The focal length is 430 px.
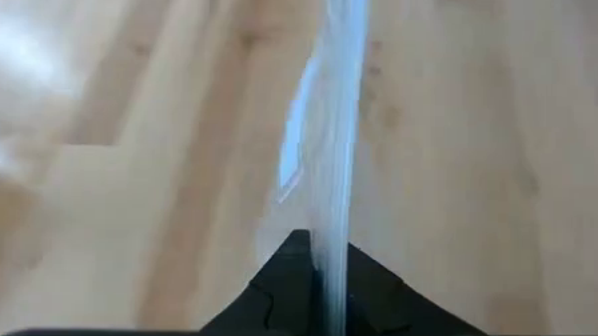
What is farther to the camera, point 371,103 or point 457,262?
point 371,103

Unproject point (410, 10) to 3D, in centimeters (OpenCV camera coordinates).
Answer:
(8.4, -12.0, 33.5)

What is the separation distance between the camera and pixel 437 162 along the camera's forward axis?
0.862 feet

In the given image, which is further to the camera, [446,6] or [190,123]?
[446,6]

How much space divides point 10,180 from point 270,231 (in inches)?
7.75

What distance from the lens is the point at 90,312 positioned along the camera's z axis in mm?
235

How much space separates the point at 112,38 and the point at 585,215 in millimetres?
362

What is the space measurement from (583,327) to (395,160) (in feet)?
0.400

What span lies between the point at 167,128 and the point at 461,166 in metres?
0.193

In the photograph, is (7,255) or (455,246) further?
(7,255)

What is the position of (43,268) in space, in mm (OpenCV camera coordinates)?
(-157, 62, 253)

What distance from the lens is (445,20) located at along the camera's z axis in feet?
1.065

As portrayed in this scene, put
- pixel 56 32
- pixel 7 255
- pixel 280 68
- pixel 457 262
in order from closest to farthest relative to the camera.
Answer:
pixel 457 262 < pixel 7 255 < pixel 280 68 < pixel 56 32

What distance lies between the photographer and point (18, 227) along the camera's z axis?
0.271m

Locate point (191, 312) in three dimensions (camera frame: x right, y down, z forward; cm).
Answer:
(-5.8, 7.9, 22.9)

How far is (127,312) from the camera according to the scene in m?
0.233

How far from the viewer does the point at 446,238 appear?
9.33 inches

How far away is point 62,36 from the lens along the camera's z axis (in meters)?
0.374

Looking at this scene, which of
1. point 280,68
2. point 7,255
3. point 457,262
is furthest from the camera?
point 280,68

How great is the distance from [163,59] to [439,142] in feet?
0.715

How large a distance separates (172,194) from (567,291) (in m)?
0.221

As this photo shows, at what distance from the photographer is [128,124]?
0.307 meters

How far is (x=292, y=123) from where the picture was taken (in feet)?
0.948
